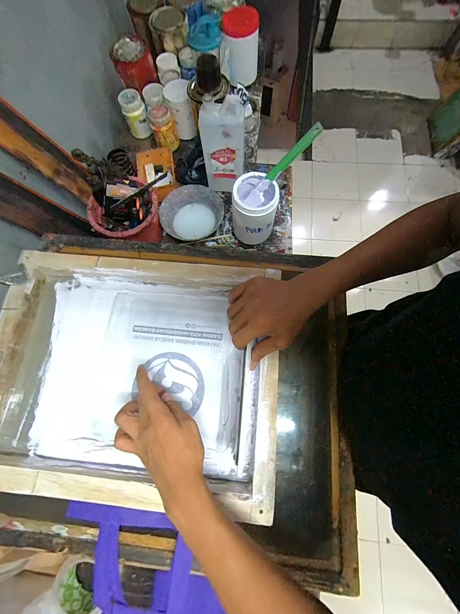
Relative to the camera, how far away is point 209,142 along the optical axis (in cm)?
53.8

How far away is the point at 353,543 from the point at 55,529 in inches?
16.75

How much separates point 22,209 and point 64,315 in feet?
0.82

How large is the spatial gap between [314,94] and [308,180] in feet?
2.37

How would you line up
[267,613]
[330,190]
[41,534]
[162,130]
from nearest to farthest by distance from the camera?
1. [267,613]
2. [41,534]
3. [162,130]
4. [330,190]

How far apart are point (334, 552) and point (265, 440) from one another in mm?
183

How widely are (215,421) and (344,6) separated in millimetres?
2538

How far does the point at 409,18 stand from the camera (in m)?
1.57

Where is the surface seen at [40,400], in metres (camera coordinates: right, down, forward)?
(-0.310, 0.153, 0.393)

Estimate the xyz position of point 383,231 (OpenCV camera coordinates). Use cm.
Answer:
(22.0, -10.8, 34.5)

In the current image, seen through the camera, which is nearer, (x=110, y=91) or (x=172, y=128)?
(x=172, y=128)

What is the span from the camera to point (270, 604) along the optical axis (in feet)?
0.74

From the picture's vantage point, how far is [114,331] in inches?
16.61

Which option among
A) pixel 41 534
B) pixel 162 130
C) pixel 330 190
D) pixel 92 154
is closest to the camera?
pixel 41 534

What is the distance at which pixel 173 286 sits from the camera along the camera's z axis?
1.462 ft

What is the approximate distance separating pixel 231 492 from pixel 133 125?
0.94 meters

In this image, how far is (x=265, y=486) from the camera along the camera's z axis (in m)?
0.32

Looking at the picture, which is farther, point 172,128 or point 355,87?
point 355,87

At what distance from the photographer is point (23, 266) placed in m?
0.42

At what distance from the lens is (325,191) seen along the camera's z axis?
159.3cm

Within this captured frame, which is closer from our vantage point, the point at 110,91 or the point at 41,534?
the point at 41,534

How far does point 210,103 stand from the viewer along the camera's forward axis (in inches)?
19.18

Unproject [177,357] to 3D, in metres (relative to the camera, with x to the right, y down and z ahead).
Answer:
(-0.089, 0.087, 0.410)
